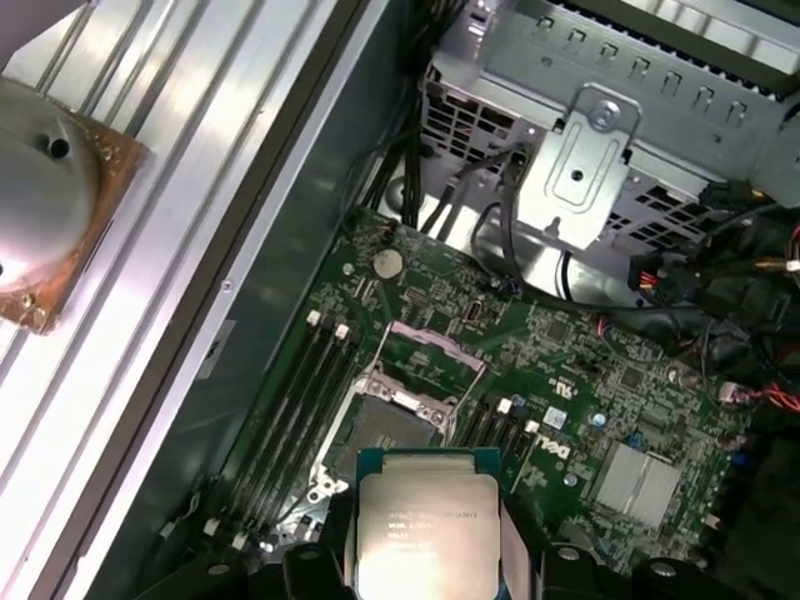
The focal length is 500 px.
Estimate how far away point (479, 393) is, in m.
0.33
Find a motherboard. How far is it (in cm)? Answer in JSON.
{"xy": [409, 353], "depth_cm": 33.5}
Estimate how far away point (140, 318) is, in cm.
35.9
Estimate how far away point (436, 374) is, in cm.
33.3
